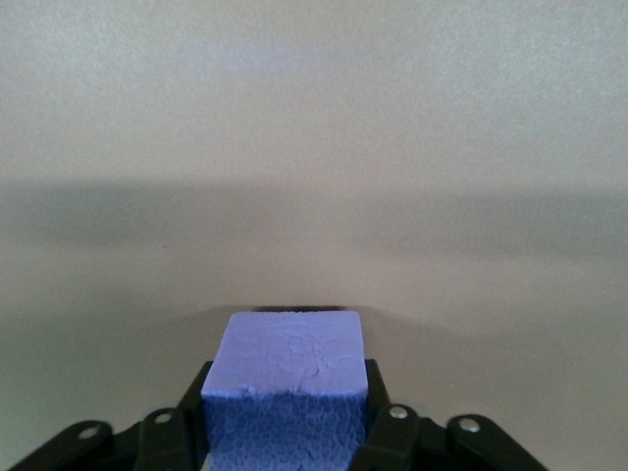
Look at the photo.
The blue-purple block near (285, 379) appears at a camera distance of 128 millimeters.
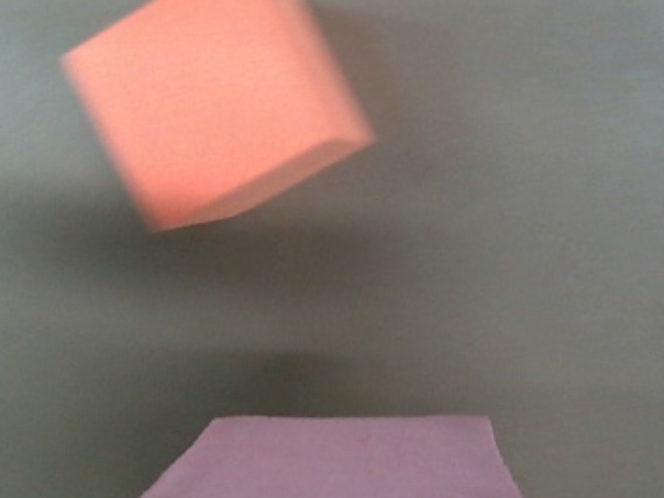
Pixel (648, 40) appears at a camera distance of 236 millimeters.
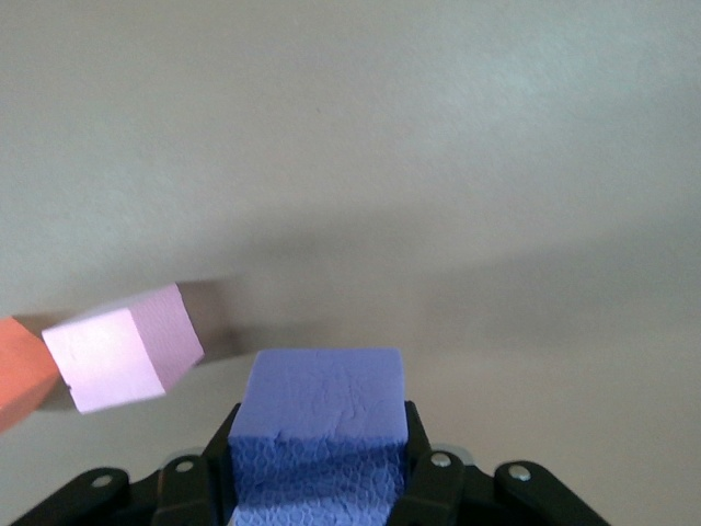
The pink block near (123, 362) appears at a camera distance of 265 millimeters.
